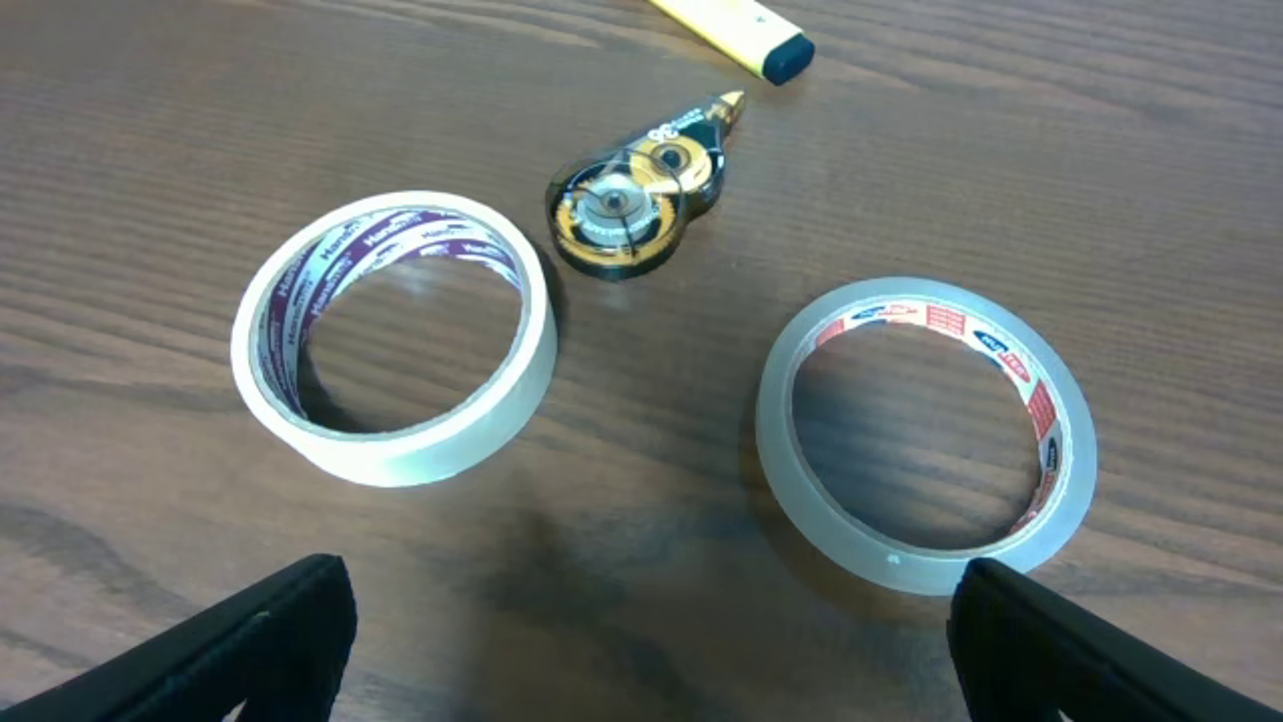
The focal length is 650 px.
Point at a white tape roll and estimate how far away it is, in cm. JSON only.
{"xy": [393, 227], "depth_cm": 21.3}
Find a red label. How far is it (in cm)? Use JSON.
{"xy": [1039, 402], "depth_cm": 19.1}
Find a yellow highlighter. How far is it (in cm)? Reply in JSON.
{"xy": [772, 33], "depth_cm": 26.2}
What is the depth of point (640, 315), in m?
0.212
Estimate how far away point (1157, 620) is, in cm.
16.6
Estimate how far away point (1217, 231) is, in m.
0.226
